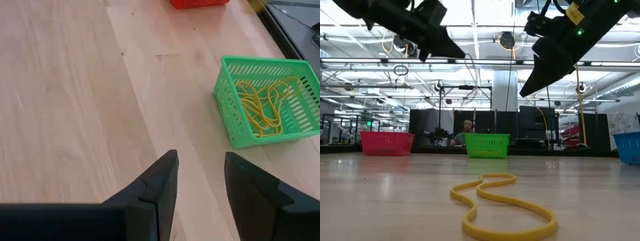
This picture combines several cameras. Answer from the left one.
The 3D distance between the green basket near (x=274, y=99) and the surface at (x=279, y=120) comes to 4.0 centimetres.
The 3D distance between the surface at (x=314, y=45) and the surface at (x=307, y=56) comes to 24.7 centimetres.
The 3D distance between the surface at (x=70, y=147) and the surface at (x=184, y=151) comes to 12.0 centimetres.
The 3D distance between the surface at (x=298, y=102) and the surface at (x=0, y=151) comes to 36.7 centimetres.
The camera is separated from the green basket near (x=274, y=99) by 31.8 centimetres.
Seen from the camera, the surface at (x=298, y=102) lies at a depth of 30.3 centimetres.
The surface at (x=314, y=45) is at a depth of 214.1 centimetres.
